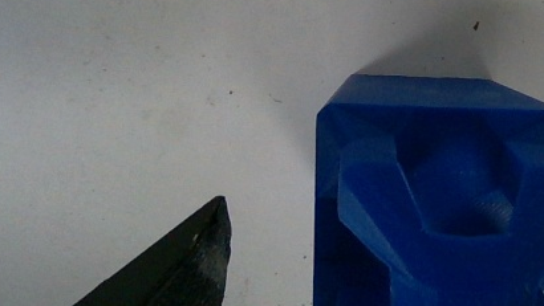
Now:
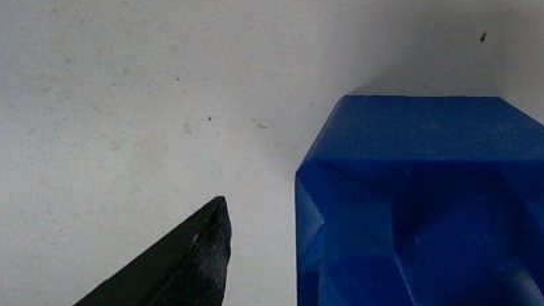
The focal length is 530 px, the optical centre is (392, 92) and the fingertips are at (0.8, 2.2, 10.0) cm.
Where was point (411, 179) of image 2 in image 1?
[411, 121]
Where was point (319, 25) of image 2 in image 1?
[331, 12]
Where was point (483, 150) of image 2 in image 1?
[471, 103]
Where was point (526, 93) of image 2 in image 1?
[513, 76]
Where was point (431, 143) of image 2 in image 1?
[429, 98]
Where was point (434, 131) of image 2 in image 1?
[431, 93]
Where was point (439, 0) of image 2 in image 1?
out of view
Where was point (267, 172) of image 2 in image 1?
[280, 142]
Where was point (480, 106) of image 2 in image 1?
[472, 83]
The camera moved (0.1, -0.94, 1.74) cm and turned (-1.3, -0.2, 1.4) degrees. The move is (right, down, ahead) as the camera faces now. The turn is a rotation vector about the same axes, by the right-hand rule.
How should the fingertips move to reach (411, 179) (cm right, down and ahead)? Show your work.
In image 1: (411, 121)
Lens distortion: small
With the camera's turn undone = (411, 121) rotated by (1.3, 0.2, -1.4) degrees = (413, 108)
Shift in y = 108 − 179 = -71 px
Pixels from centre = 108 − 92 = 16 px
Depth = (focal length × move down − pixels from centre × move ahead) ÷ shift = (530 × (-0.94) − 16 × 1.74) ÷ (-71) = (-498.2 − 27.84) ÷ (-71) = -526.04 ÷ (-71) = 7.4 cm
Right of the camera = (x − centre x) × depth ÷ focal length = (411 − 392) × 7.4 ÷ 530 = 0.3 cm
Down from the camera = (y − centre y) × depth ÷ focal length = (179 − 92) × 7.4 ÷ 530 = 1.2 cm
Offset = (right, down, depth) − fingertips = (0.3, 1.2, 7.4) − (0.8, 2.2, 10.0) = (-0.5, -1.0, -2.6) cm
Between the fingers? no
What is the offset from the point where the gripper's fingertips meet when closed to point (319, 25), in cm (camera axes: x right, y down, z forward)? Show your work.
In image 1: (331, 12)
Lens distortion: small
With the camera's turn undone = (331, 12) rotated by (1.3, 0.2, -1.4) degrees = (331, 1)
Shift in y = 1 − 25 = -24 px
Pixels from centre = 1 − 92 = -91 px
Depth = (focal length × move down − pixels from centre × move ahead) ÷ shift = (530 × (-0.94) − (-91) × 1.74) ÷ (-24) = (-498.2 − (-158.34)) ÷ (-24) = -339.86 ÷ (-24) = 14.2 cm
Right of the camera = (x − centre x) × depth ÷ focal length = (319 − 392) × 14.2 ÷ 530 = -2.0 cm
Down from the camera = (y − centre y) × depth ÷ focal length = (25 − 92) × 14.2 ÷ 530 = -1.8 cm
Offset = (right, down, depth) − fingertips = (-2.0, -1.8, 14.2) − (0.8, 2.2, 10.0) = (-2.8, -4.0, 4.2) cm
Between the fingers? no
